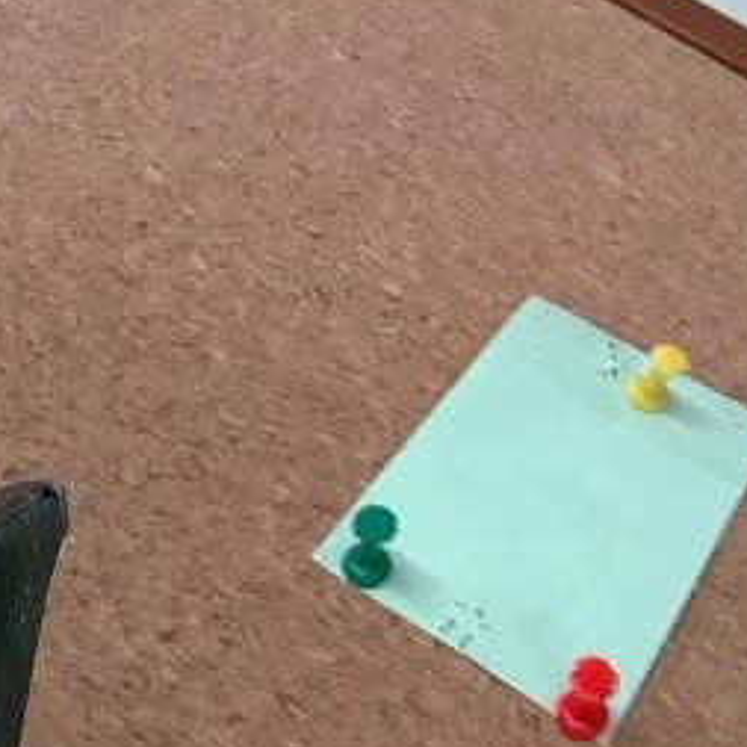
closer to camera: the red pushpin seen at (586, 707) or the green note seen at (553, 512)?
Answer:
red pushpin
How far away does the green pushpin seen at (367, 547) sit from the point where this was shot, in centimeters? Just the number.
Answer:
17.1
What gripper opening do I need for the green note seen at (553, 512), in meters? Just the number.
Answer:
0.051
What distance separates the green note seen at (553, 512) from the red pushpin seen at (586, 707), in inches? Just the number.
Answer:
1.4
